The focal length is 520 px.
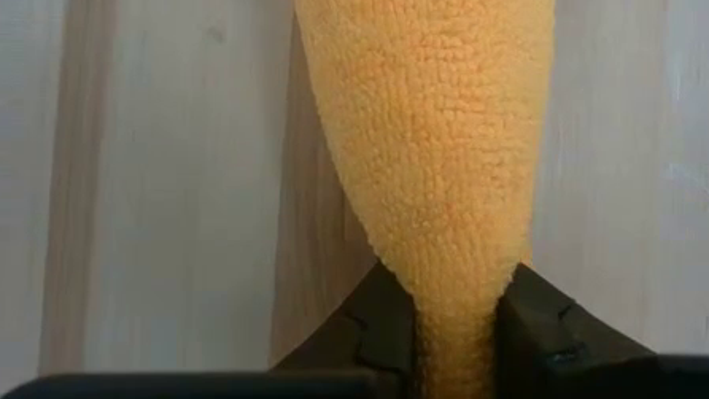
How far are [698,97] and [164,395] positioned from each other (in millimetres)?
121

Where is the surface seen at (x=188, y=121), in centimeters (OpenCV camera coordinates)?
(-3.0, -1.4, 9.5)

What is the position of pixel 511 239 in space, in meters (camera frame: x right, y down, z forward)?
(0.026, 0.006, 0.083)

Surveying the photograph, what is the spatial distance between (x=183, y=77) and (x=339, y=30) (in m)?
0.032

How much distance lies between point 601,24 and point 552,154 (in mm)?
30

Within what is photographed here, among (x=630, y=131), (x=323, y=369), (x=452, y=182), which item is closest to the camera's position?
(x=323, y=369)

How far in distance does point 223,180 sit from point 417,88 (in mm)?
40

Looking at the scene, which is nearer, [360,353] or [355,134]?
[360,353]

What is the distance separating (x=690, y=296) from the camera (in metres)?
0.113

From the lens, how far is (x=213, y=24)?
3.76 inches

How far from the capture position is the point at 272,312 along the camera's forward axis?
101mm

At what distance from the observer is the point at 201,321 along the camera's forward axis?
3.86 inches

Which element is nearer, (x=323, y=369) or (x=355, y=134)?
(x=323, y=369)

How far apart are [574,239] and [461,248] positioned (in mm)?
40

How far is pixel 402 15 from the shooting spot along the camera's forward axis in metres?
0.078

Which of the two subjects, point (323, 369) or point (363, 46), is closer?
point (323, 369)

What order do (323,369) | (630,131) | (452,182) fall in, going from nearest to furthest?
(323,369)
(452,182)
(630,131)

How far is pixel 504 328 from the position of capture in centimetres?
7.9

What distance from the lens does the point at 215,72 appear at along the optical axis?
9.6 centimetres

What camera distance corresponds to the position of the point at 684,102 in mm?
109

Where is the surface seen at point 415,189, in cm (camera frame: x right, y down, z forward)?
(1.0, -0.2, 8.1)

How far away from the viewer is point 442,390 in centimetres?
8.0
